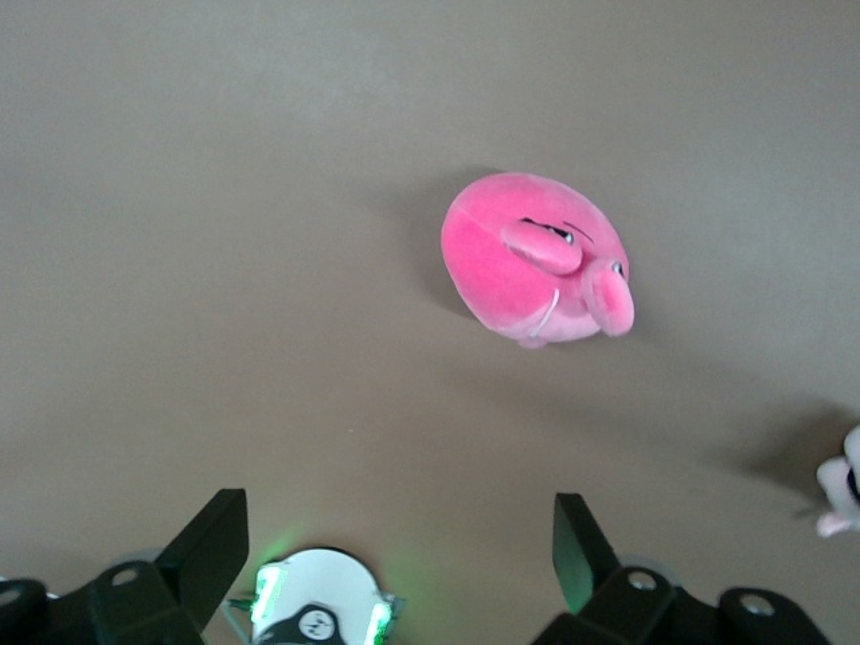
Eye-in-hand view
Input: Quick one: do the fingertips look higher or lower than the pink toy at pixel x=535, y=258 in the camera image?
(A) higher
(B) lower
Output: B
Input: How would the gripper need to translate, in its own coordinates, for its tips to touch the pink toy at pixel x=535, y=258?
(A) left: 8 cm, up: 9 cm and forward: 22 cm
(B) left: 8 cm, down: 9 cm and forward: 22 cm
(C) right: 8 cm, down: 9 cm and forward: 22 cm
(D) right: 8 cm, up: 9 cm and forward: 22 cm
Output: D
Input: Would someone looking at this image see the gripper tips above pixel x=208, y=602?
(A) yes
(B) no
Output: A
